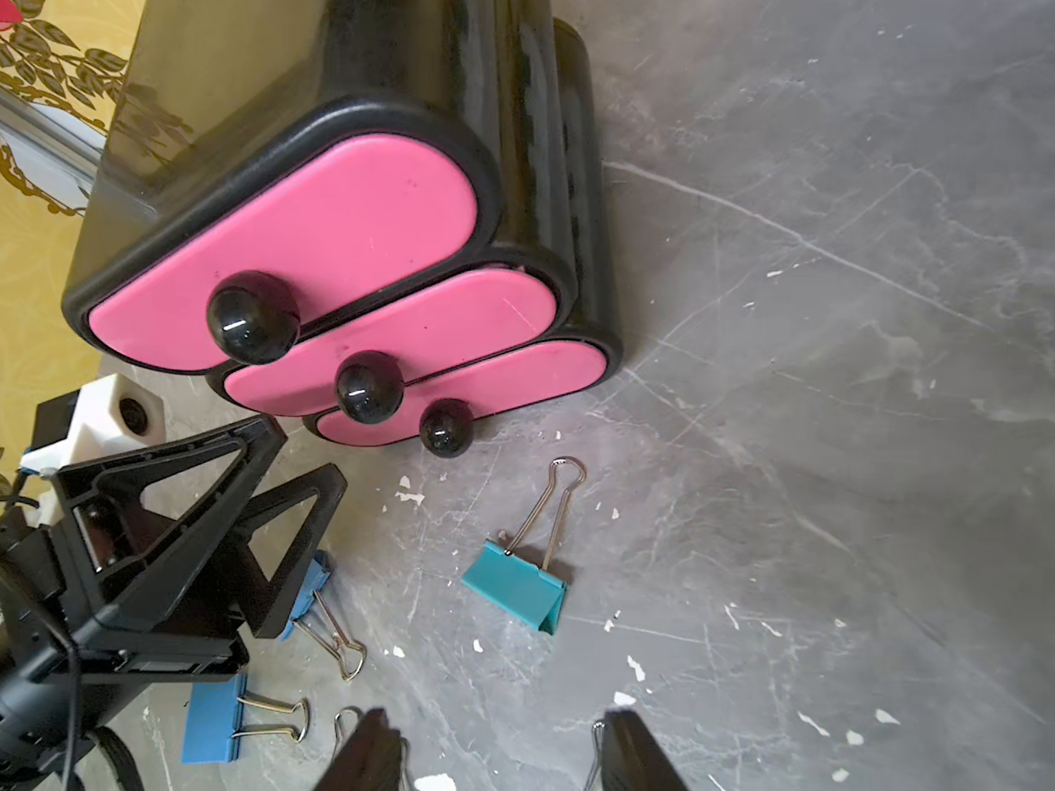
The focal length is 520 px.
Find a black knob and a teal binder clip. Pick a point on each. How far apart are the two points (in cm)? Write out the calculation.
Black knob: at (251, 307), depth ≈ 17.5 cm
Teal binder clip: at (518, 583), depth ≈ 26.2 cm
Offset in the image plane ≈ 14.5 cm
Depth offset = 26.2 − 17.5 = 8.7 cm
Total distance = √(offset in the image plane² + depth offset²) = √(14.5² + 8.7²) = 16.9 cm
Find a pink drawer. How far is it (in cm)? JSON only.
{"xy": [492, 307], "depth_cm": 20.3}
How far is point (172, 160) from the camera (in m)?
0.182
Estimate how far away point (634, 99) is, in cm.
32.4
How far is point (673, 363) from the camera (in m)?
0.265
